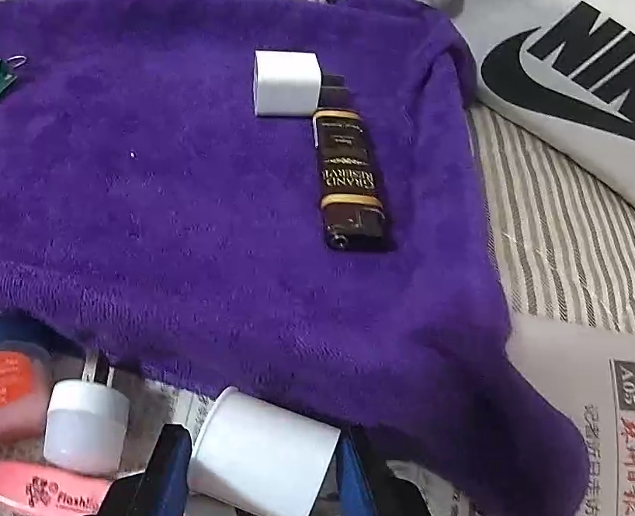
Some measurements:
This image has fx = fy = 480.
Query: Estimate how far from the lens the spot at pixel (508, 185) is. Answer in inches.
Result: 8.8 in
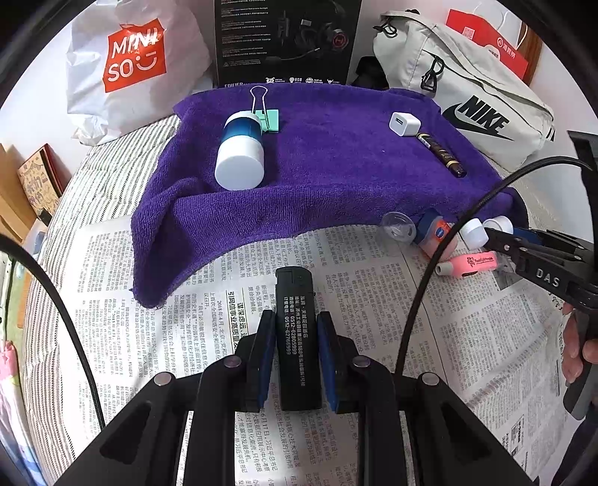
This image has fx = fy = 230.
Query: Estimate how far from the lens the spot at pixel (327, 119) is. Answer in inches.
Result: 9.2 in
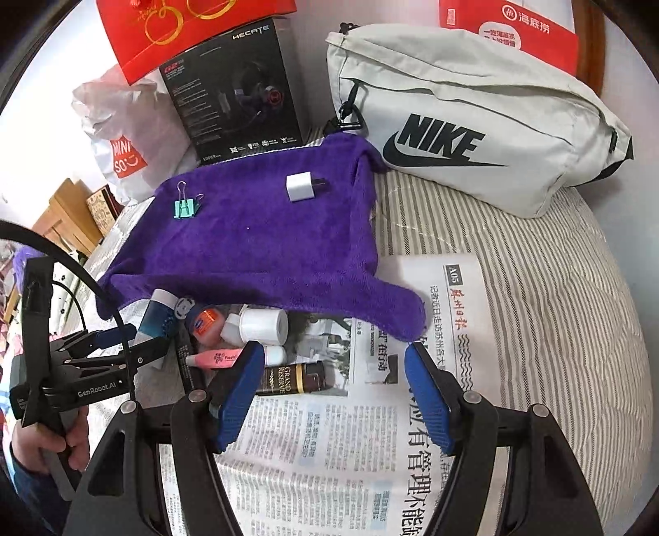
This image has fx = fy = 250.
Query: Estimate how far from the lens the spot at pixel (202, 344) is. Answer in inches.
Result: 7.7 in
